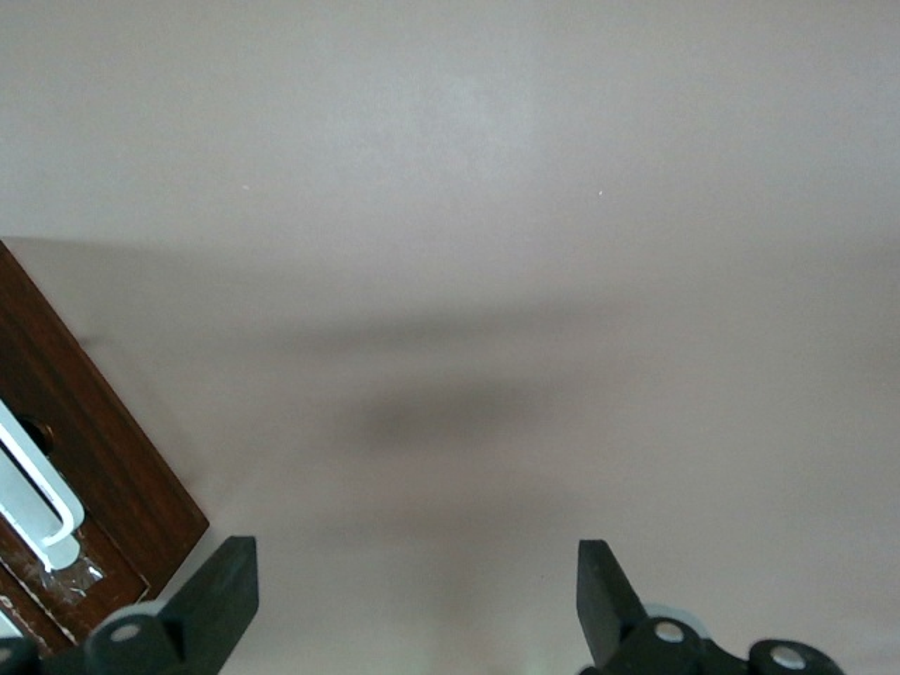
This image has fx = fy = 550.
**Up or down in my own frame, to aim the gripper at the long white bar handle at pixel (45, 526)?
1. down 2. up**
1.

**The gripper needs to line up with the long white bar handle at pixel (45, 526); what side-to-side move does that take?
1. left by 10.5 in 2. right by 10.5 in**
1.

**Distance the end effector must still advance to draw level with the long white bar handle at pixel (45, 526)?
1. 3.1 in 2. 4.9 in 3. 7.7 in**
3.

